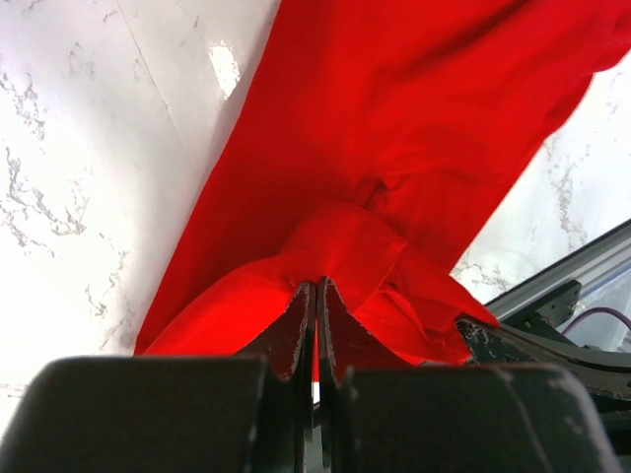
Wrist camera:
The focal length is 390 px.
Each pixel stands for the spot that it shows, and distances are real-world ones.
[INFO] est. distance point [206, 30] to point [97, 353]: 19.8 cm
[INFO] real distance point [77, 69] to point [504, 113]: 26.5 cm
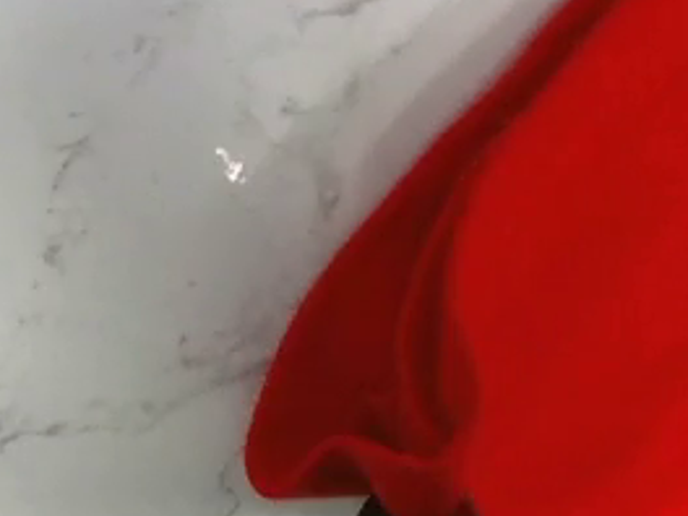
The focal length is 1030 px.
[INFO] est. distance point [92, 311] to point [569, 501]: 8.0 cm
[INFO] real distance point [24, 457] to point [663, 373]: 9.2 cm
